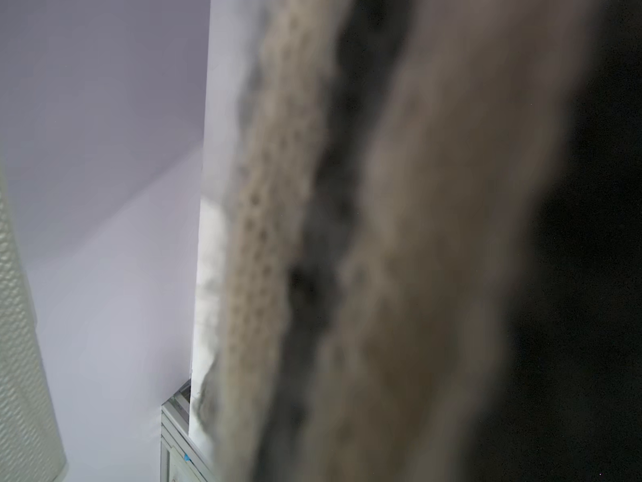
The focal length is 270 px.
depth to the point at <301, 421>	7.2 cm
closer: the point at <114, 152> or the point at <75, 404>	the point at <114, 152>
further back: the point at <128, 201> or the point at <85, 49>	the point at <128, 201>
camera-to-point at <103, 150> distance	20.9 cm
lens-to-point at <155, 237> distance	27.4 cm
